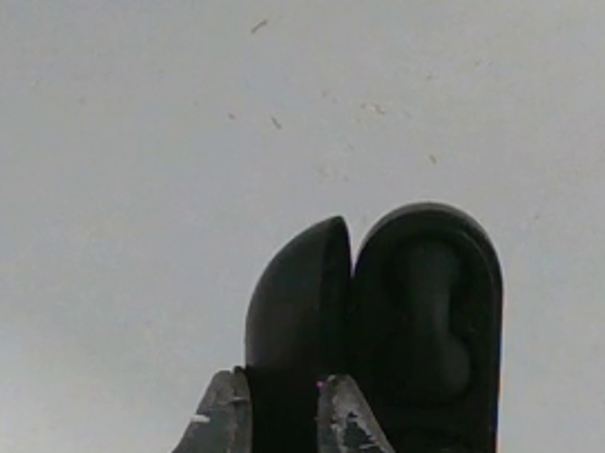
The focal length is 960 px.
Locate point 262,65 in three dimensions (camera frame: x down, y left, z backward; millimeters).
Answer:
(-62, 16, -376)

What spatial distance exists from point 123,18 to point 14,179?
76 mm

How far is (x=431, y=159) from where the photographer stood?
0.38m

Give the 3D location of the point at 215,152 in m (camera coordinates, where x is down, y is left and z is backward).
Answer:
(-0.028, 0.034, -0.379)

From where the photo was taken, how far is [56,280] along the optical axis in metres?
0.38

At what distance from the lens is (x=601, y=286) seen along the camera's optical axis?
1.246 feet

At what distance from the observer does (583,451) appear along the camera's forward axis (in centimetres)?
38.4

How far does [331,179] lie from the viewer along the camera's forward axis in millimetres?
379

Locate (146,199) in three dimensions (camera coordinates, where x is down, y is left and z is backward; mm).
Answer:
(-10, 62, -380)

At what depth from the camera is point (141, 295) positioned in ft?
1.26

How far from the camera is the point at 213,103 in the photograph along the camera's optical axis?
0.38m

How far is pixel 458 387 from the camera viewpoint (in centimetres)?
15.1

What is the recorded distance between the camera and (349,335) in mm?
148

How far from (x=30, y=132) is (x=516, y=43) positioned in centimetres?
19.3

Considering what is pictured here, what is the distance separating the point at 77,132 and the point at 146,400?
110mm

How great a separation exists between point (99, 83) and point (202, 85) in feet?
0.13

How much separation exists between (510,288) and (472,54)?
9.3 centimetres

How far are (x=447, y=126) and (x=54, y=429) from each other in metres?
0.20
